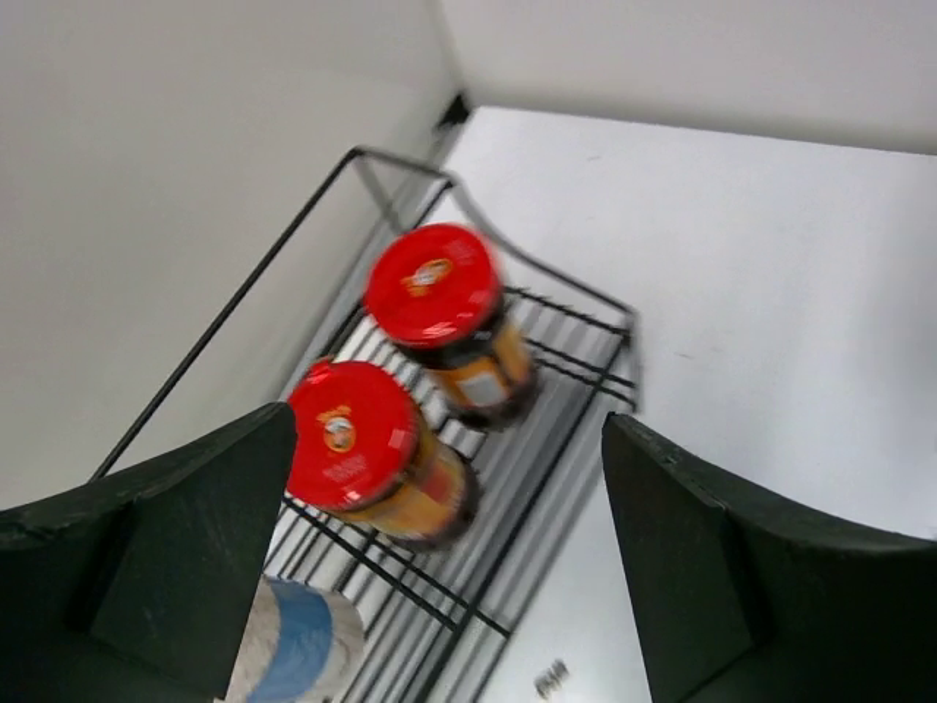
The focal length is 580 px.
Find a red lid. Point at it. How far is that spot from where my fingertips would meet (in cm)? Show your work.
Where the fingertips would meet: at (445, 421), depth ≈ 14.9 cm
Red lid: at (434, 286), depth ≈ 26.7 cm
Ahead = object depth - fingertip depth = 26.7 - 14.9 = 11.8 cm
Right of the fingertips ≈ -1.0 cm
Down from the fingertips ≈ -4.9 cm
Distance = sqrt(ahead^2 + right^2 + down^2) = sqrt(11.8^2 + (-1.0)^2 + (-4.9)^2) = 12.8 cm
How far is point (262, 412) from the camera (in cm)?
13.6
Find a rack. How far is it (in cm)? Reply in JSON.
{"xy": [574, 322], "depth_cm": 55.1}
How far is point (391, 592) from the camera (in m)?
0.48
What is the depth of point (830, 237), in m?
0.52
